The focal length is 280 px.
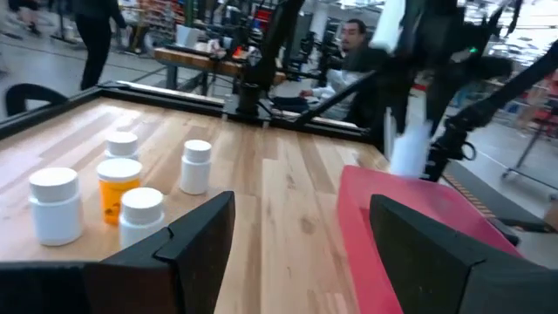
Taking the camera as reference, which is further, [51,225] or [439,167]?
[439,167]

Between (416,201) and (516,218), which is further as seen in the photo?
(516,218)

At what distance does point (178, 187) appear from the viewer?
0.419m

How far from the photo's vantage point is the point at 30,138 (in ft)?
1.494

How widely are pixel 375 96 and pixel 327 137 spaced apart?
0.171 m

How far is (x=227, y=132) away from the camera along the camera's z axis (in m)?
0.657

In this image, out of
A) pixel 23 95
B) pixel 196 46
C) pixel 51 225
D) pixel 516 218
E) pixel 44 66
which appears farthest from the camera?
pixel 44 66

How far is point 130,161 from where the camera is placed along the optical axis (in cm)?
32.8

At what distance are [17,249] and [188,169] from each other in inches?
7.55

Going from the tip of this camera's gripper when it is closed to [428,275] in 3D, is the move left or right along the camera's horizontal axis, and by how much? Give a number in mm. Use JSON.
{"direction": "right", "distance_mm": 28}

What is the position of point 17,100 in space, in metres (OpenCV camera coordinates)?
(-0.504, -0.112, 0.534)

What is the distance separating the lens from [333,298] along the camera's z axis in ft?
0.959

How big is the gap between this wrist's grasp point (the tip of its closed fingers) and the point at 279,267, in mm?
232

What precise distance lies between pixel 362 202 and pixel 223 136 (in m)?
0.338

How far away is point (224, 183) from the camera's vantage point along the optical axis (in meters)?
0.455

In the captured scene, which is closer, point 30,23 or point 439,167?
point 439,167

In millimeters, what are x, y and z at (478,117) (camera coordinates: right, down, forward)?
(523, -111, 741)

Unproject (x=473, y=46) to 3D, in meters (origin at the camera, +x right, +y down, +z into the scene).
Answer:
(0.216, -0.126, 0.313)

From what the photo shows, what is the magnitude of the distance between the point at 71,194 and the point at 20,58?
4.382 m

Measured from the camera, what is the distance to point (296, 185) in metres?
0.497

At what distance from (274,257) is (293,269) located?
0.085ft

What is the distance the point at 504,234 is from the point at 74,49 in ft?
17.519

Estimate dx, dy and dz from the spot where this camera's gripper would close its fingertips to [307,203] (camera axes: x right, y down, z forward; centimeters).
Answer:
(3.2, 5.2, 34.1)

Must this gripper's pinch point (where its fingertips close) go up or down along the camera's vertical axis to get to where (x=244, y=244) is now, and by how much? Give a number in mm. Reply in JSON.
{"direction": "down", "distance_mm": 83}

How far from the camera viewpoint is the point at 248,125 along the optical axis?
731 mm

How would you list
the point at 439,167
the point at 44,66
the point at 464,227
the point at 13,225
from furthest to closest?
the point at 44,66
the point at 439,167
the point at 464,227
the point at 13,225

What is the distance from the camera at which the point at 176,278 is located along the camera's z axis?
0.194ft
